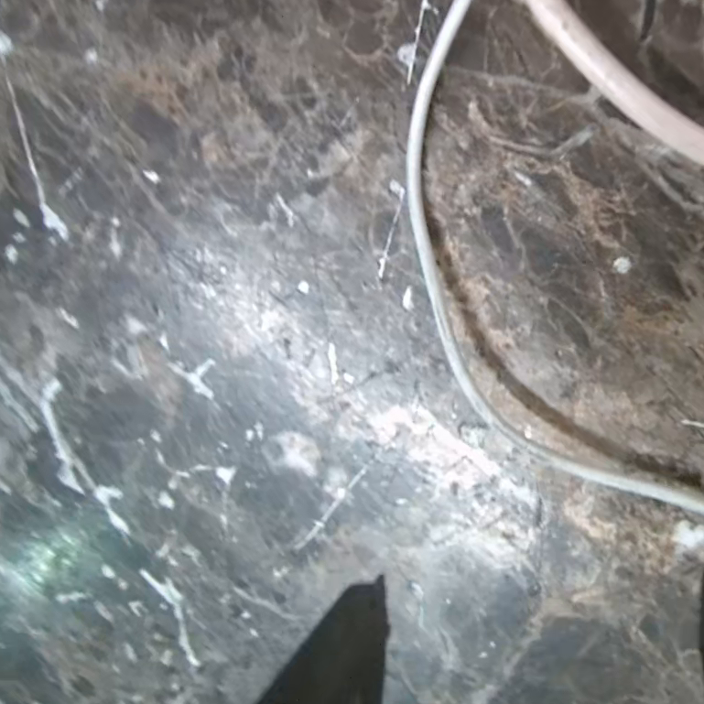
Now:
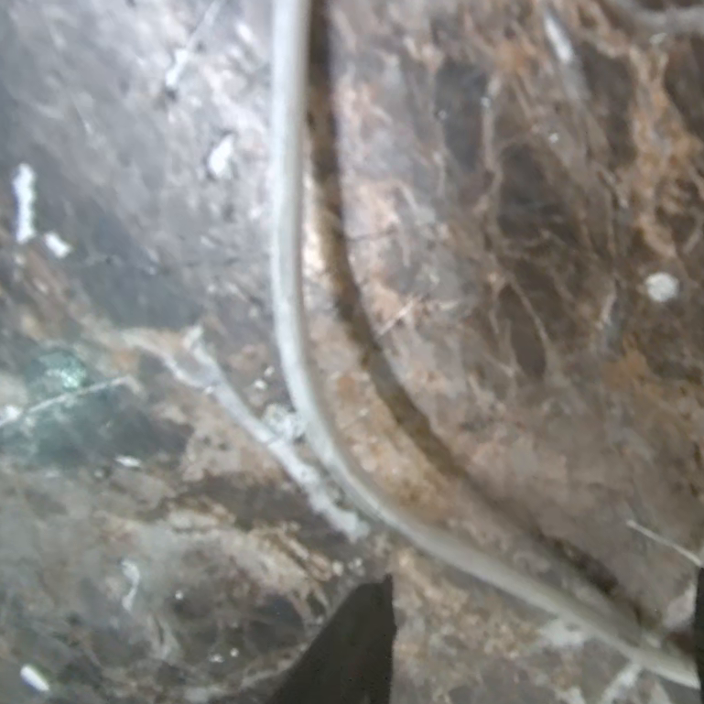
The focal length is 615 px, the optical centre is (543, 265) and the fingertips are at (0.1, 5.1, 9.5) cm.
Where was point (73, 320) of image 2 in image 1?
[362, 418]
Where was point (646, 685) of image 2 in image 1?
out of view
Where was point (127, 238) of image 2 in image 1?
[378, 358]
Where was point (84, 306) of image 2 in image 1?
[365, 407]
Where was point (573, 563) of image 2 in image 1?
[667, 469]
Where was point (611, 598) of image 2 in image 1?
out of view
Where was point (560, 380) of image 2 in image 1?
[599, 342]
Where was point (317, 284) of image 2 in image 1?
[464, 342]
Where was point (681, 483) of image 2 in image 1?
[698, 378]
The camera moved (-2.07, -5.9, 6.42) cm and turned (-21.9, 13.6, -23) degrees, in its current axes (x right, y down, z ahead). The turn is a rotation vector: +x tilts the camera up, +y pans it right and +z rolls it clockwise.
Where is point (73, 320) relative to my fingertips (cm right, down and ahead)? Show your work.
Same point in image 1: (362, 418)
Lens distortion: small
Without the rotation = (362, 418) rotated by (21.9, -13.6, 23) degrees = (187, 64)
Disparity in y = 64 - 320 = -256 px
Pixels from centre = 64 - 265 = -201 px
Depth = (focal length * move down - pixels from centre * move ahead) / disparity = (615 * (-5.9) - (-201) * 6.42) / (-256) = (-3628.5 - (-1290.42)) / (-256) = -2338.08 / (-256) = 9.1 cm
Right of the camera = (x - centre x) * depth / focal length = (73 - 543) * 9.1 / 615 = -7.0 cm
Down from the camera = (y - centre y) * depth / focal length = (320 - 265) * 9.1 / 615 = 0.8 cm
From the fingertips = (right, down, depth) - fingertips = (-7.0, 0.8, 9.1) - (0.1, 5.1, 9.5) = (-7.1, -4.3, -0.4) cm
Would the fingertips close on that exact spot? no
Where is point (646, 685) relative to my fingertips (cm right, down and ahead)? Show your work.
Same point in image 1: out of view, so can't triangulate
Estimated depth ≈ 11.8 cm
Right of the camera ≈ 2.0 cm
Down from the camera ≈ 7.5 cm
From the fingertips = (right, down, depth) - fingertips = (2.0, 7.5, 11.8) - (0.1, 5.1, 9.5) = (1.9, 2.4, 2.3) cm
Would the fingertips close on that exact spot? no
